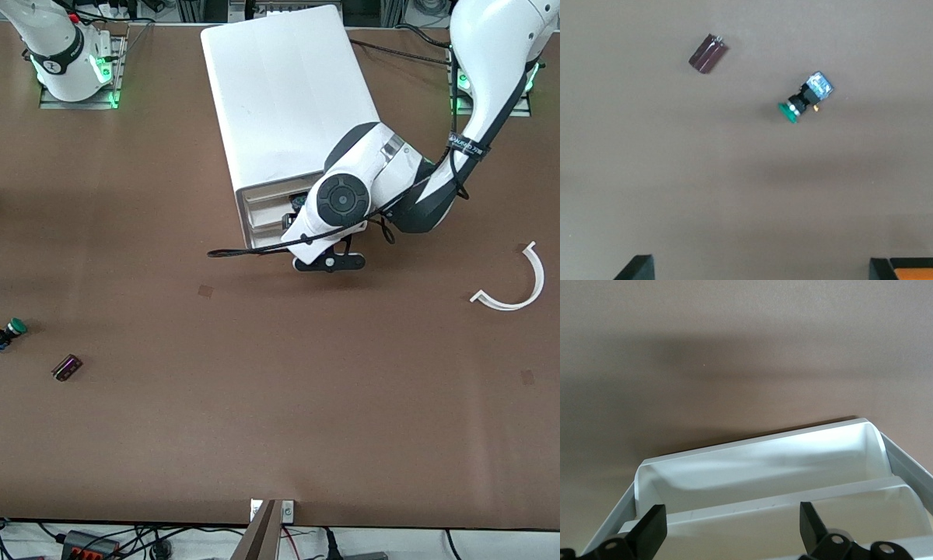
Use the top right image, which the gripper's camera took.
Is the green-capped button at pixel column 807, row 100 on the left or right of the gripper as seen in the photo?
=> Right.
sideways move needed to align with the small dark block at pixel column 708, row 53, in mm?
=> 98 millimeters left.
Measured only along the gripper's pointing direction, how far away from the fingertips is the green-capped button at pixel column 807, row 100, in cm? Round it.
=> 36 centimeters.
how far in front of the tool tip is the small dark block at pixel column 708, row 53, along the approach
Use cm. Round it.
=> 37 centimeters.
